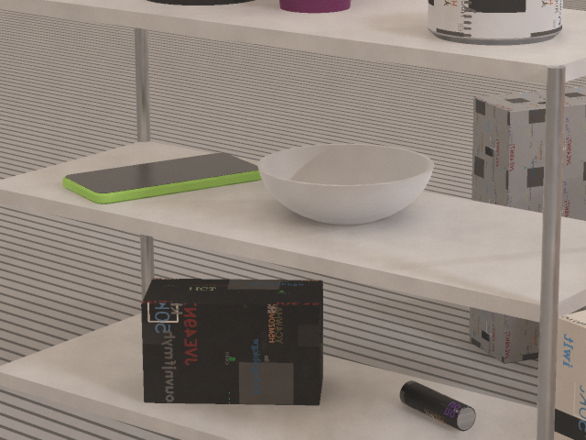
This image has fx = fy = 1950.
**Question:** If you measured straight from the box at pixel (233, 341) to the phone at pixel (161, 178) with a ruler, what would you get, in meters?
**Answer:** 0.14

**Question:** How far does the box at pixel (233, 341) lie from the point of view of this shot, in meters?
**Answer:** 1.42

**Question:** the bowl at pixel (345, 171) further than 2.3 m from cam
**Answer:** no

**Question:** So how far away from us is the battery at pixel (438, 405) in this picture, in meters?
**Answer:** 1.39

